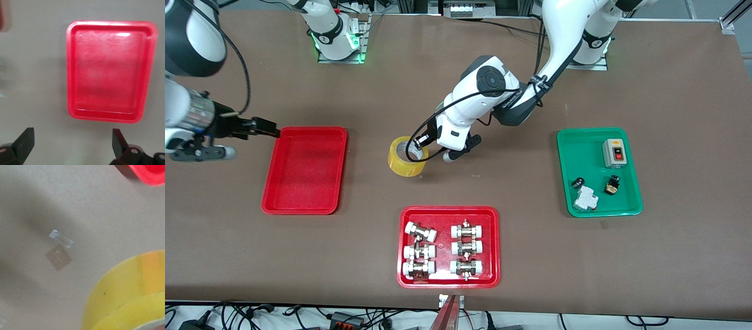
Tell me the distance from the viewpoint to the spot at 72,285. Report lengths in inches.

15.3 inches

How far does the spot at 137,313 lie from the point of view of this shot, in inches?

4.6 inches

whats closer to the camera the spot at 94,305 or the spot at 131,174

the spot at 94,305

